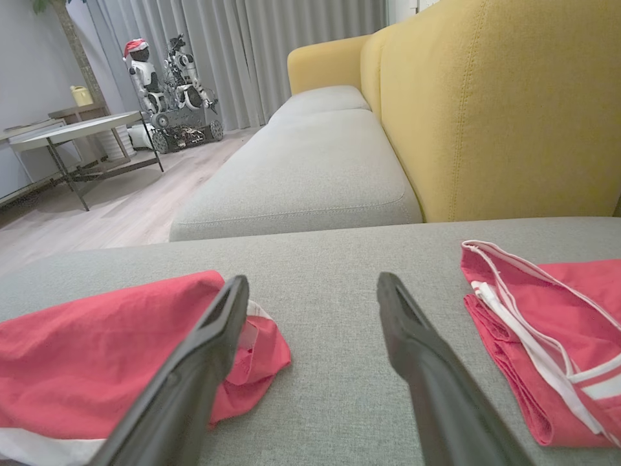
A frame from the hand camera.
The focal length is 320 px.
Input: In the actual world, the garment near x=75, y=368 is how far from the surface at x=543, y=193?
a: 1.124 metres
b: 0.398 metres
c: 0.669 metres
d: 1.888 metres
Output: c
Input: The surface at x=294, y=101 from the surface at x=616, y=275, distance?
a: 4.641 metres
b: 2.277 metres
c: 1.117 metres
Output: b
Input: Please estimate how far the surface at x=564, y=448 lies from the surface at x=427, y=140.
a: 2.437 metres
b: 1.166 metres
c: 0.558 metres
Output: c
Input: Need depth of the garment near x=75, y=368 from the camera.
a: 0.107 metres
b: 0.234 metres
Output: b
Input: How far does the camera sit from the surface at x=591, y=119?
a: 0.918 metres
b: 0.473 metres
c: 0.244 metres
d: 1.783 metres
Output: b
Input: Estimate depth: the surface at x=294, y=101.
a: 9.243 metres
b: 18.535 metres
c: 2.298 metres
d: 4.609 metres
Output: c
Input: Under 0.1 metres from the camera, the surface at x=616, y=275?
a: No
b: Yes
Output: a
